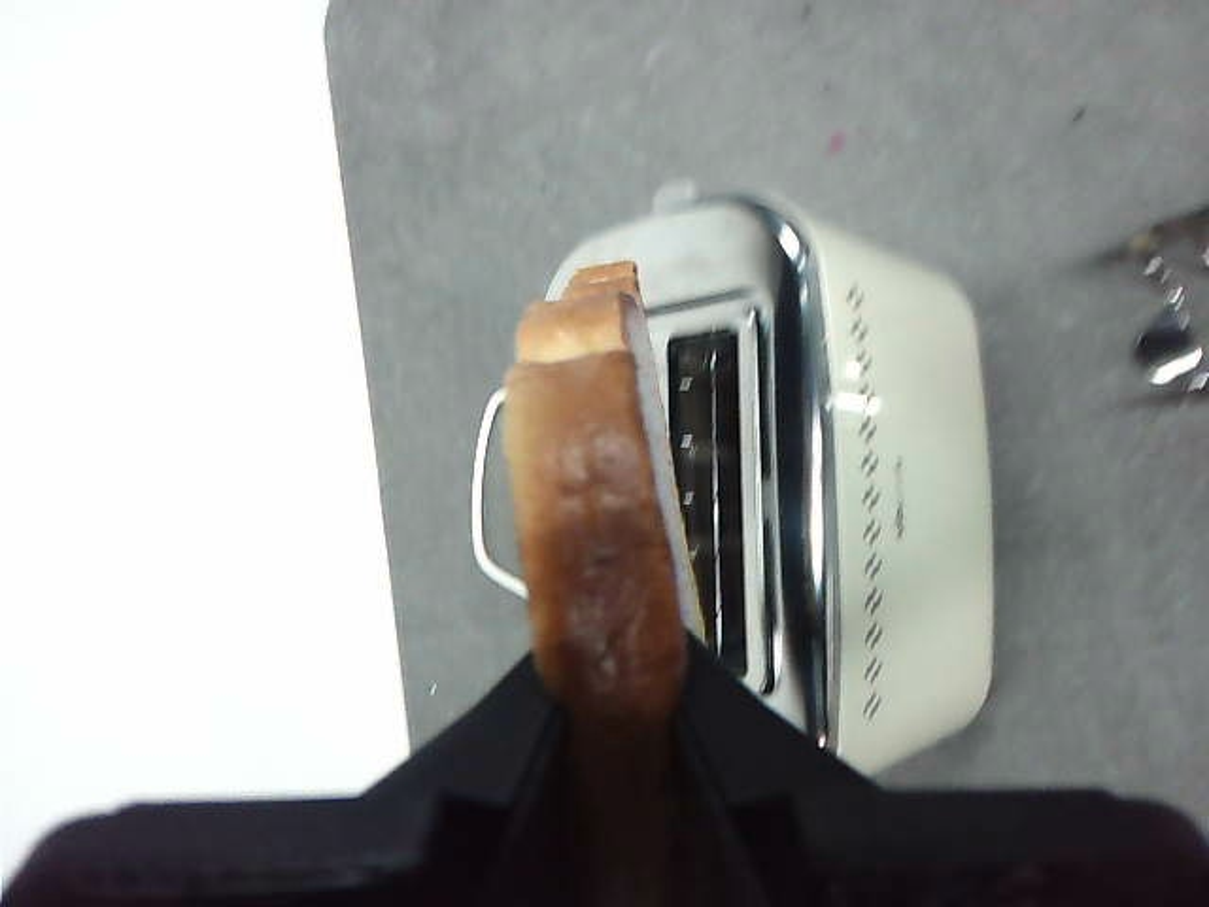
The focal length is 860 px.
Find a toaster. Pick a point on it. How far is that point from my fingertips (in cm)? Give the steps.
Where the fingertips would meet: pixel (618, 627), depth: about 13.3 cm
Toaster: pixel (820, 373), depth: about 31.5 cm
Forward = object depth - fingertip depth = 31.5 - 13.3 = 18.2 cm
Right of the fingertips: about 7.4 cm
Down from the fingertips: about -5.7 cm
Distance = sqrt(forward^2 + right^2 + down^2) = sqrt(18.2^2 + 7.4^2 + (-5.7)^2) = 20.5 cm
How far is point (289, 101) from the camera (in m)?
0.872
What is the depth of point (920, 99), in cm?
47.6
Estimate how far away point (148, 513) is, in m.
0.672
